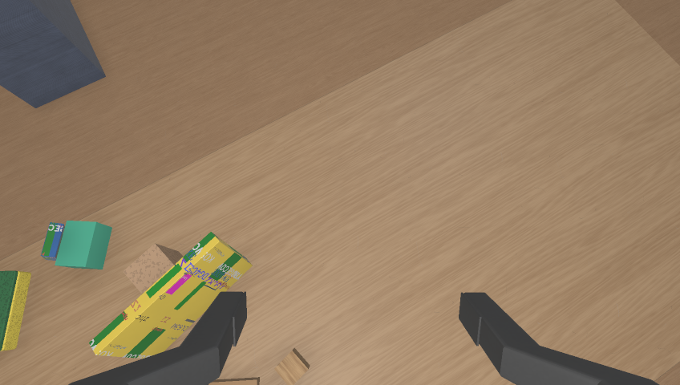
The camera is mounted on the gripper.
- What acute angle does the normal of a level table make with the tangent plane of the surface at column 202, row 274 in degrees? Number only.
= 14
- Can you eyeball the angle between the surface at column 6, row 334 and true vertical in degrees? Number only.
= 2
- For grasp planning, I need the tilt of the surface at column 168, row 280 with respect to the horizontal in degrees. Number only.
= 13
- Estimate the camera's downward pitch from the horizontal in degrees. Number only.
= 73
